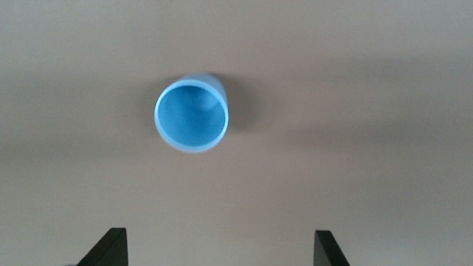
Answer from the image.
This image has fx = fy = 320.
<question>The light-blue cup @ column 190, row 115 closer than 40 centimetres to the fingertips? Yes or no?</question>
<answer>yes</answer>
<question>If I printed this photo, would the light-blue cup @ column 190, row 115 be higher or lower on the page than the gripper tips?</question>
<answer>higher</answer>
